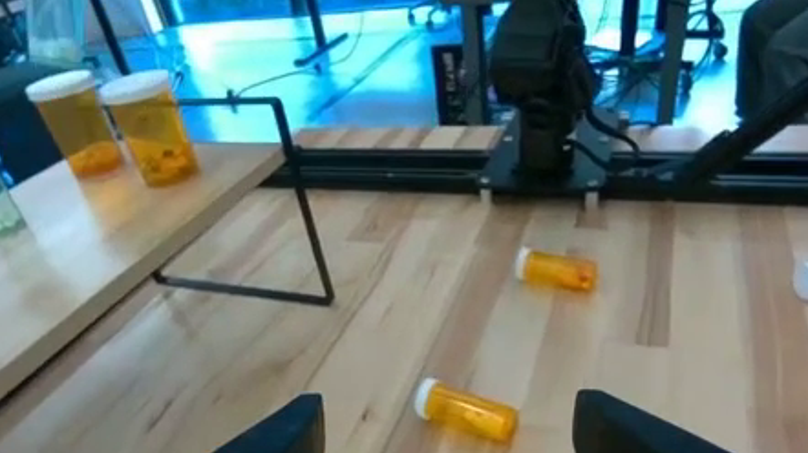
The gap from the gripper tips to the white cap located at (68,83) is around 0.43m.
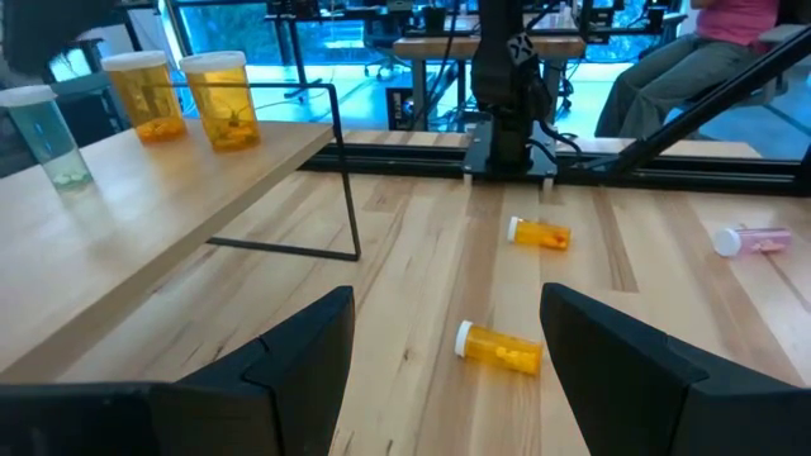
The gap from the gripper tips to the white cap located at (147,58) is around 0.34m.
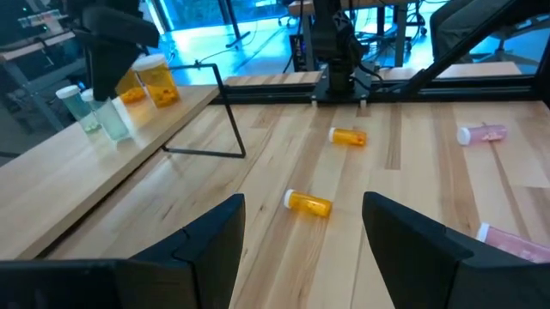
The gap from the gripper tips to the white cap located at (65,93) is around 0.39m.
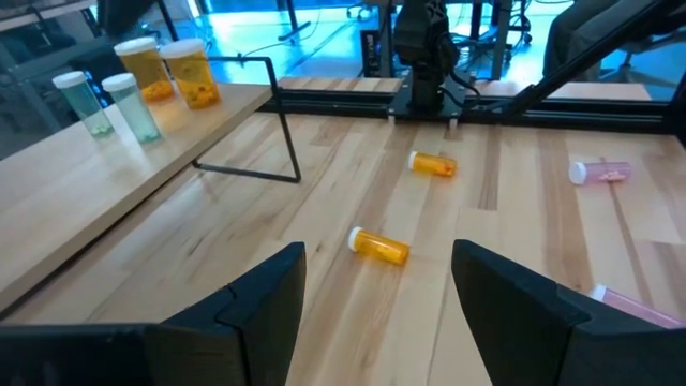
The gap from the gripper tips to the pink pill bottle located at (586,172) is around 0.44m.
